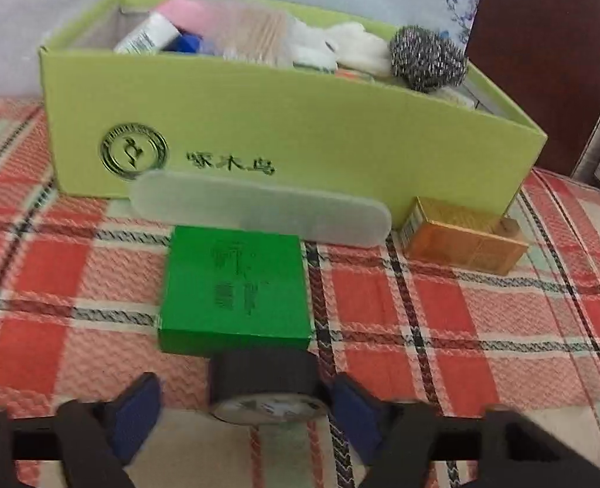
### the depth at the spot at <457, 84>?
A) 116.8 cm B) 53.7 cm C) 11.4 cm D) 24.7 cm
D

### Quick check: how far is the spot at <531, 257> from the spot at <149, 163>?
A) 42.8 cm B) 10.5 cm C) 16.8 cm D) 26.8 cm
D

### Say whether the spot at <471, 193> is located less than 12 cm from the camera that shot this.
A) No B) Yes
A

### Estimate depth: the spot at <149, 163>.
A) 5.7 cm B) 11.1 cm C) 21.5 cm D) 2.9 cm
C

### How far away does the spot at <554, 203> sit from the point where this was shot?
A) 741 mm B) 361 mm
B

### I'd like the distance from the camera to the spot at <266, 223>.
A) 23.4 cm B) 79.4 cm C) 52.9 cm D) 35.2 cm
A

